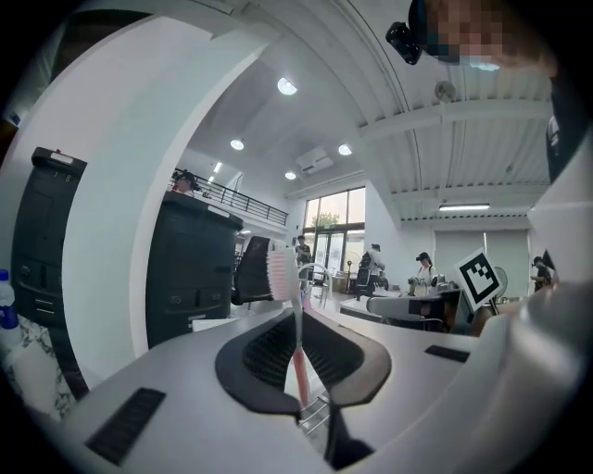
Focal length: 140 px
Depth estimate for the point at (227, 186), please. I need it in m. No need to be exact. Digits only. 5.8
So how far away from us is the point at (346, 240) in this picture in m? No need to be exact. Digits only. 5.5
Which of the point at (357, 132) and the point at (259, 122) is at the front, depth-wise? point at (357, 132)
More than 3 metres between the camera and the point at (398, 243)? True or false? True.
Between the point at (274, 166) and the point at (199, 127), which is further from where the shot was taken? point at (274, 166)
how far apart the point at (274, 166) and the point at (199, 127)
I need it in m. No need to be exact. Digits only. 3.6
